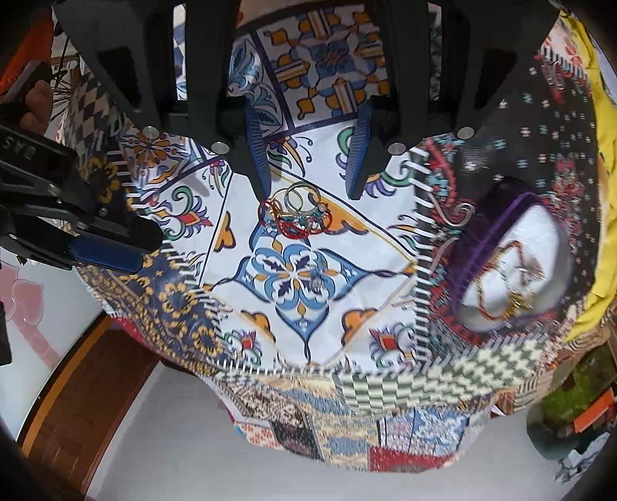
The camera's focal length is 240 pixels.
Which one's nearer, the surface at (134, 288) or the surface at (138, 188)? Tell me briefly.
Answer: The surface at (138, 188) is the nearer one.
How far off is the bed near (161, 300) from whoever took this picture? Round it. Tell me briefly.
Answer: 20 cm, roughly.
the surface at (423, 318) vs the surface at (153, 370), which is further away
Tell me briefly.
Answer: Probably the surface at (153, 370).
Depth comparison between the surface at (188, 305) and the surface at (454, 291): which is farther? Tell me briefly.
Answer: The surface at (188, 305) is further.
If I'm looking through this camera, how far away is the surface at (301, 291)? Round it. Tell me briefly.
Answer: It's about 19 cm away.
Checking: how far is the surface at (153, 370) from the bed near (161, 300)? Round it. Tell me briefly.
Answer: 222 cm or so.
